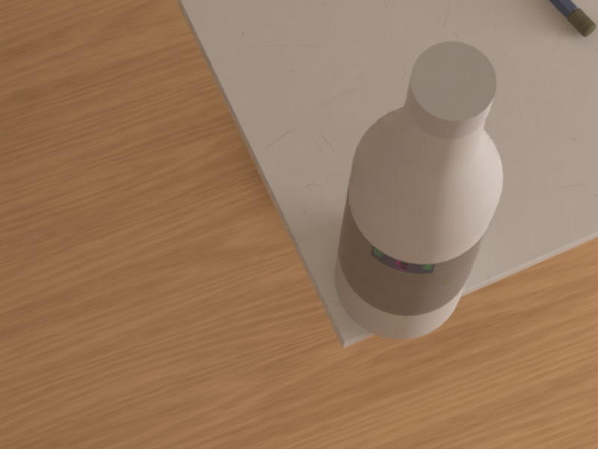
nearer to lens (point column 401, row 2 / the bottle near column 421, row 197): the bottle near column 421, row 197
closest to lens, point column 205, row 87 or point column 300, row 183: point column 300, row 183
dist the bottle near column 421, row 197 to point column 300, row 293: 304 millimetres
point column 243, row 149 depth from viewpoint: 1017 millimetres
